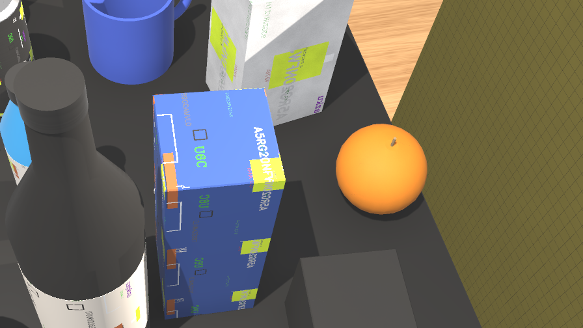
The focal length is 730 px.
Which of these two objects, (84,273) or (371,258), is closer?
(84,273)

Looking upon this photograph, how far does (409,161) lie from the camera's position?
0.612 meters

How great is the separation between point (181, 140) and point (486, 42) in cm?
80.4

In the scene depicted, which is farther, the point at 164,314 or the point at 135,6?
the point at 135,6

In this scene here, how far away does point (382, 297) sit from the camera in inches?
20.59

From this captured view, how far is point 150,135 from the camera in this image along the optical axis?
26.54 inches

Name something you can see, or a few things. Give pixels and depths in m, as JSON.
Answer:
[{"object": "bottle", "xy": [75, 211], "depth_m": 0.371}, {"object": "box", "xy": [213, 197], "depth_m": 0.433}]

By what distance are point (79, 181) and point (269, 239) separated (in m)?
0.166

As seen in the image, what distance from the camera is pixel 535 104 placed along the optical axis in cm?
103.6

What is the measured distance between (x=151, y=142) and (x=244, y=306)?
18.2 centimetres

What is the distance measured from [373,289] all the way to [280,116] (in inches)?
8.85

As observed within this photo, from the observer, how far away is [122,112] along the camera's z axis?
68.3cm

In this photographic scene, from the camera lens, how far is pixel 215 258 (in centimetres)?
50.3

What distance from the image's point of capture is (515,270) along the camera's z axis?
1.159 m

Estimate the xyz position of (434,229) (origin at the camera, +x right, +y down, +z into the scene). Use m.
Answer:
(0.130, 0.059, 0.662)

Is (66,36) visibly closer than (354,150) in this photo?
No

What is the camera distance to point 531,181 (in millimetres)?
1075

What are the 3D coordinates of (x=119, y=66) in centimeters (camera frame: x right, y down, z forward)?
(-16.1, -9.1, 68.1)
